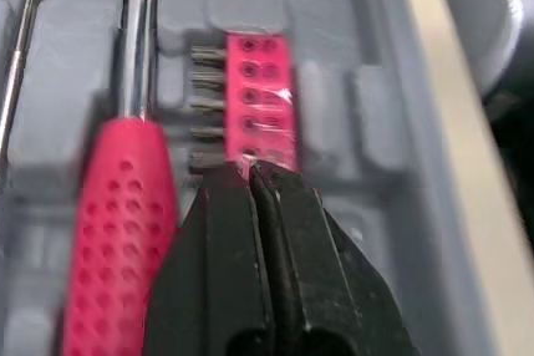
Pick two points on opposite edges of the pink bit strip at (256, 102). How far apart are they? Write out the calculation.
True size ≈ 1.7 cm
Endpoints: (223, 102), (293, 102)
Size in the image = 293 − 223 = 70 px
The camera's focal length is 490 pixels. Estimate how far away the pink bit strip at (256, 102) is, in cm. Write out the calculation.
Distance = focal length × true size / size in the image = 490 × 1.7 / 70 = 11.9 cm
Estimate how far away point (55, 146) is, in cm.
10.6
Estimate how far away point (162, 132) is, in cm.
11.3
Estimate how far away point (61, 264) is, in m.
0.11
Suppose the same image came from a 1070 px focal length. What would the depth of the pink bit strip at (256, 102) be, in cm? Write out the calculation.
Distance = focal length × true size / size in the image = 1070 × 1.7 / 70 = 26.0 cm
